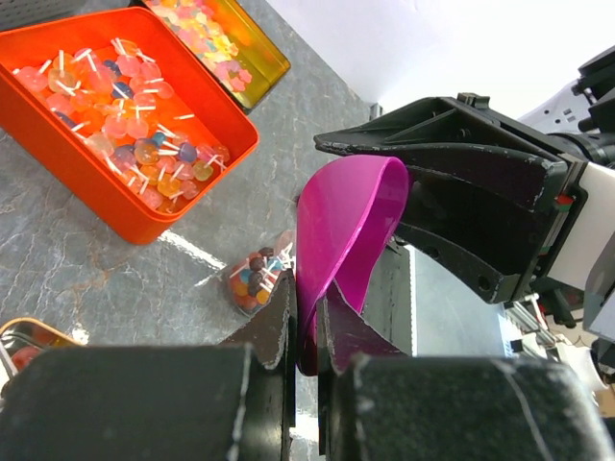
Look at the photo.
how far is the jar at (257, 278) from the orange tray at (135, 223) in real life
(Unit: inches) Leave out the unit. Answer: 4.7
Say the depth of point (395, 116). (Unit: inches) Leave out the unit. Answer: 8.8
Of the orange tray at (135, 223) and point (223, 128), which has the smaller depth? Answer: orange tray at (135, 223)
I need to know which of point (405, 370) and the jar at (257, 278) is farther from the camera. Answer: jar at (257, 278)
